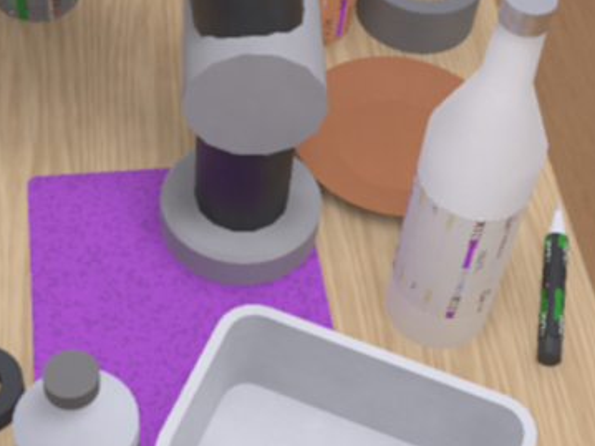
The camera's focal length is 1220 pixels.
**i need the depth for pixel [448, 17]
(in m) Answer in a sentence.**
The distance between the lens and pixel [448, 17] is 1.041 meters.

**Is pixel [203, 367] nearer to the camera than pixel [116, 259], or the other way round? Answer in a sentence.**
In the comparison between pixel [116, 259] and pixel [203, 367], the closer to the camera is pixel [203, 367].

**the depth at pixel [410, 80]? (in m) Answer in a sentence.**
From where the picture was taken, pixel [410, 80] is about 1.032 meters away.

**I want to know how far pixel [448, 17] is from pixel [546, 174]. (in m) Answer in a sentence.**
The 3D distance between pixel [448, 17] and pixel [546, 174] comes to 0.162 meters.

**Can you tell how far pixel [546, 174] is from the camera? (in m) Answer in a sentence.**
Pixel [546, 174] has a depth from the camera of 0.995 meters.

